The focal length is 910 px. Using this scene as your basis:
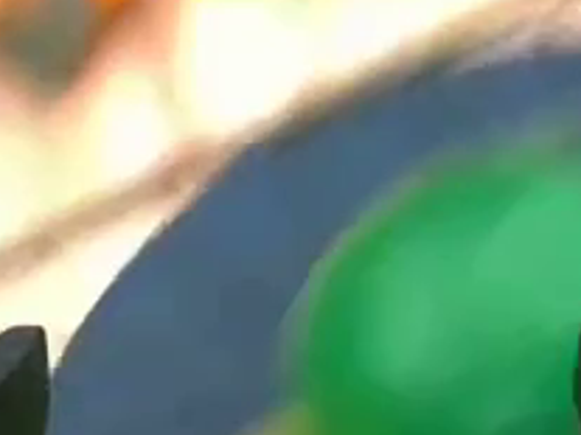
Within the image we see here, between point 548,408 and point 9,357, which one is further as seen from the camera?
point 548,408

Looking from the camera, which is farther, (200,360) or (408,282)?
(200,360)

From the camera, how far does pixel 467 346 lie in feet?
0.470

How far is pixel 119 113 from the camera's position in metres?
0.356

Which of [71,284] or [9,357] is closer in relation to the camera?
[9,357]

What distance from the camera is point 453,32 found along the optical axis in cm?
31.7

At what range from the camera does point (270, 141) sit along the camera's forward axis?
0.322 meters

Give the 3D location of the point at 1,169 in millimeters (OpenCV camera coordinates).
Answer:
(-119, -20, 365)

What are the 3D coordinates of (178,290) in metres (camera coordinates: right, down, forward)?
(-0.039, 0.025, 0.309)

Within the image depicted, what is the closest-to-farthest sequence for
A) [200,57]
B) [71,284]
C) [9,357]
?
[9,357]
[71,284]
[200,57]

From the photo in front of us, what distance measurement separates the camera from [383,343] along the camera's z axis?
150mm

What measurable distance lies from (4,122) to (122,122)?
6.0cm

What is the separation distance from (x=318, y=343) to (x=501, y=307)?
0.036m

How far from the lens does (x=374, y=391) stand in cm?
15.3

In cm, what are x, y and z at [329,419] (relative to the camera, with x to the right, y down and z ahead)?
(0.7, 3.6, 16.2)

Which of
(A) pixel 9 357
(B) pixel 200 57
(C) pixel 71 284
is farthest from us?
(B) pixel 200 57

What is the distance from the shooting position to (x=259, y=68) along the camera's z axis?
1.116 feet

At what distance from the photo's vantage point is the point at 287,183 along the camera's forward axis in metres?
0.312

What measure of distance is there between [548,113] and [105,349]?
16.5cm

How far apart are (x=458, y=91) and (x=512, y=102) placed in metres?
0.018

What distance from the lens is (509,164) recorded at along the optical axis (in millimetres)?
164

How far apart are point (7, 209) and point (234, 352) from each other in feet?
0.406
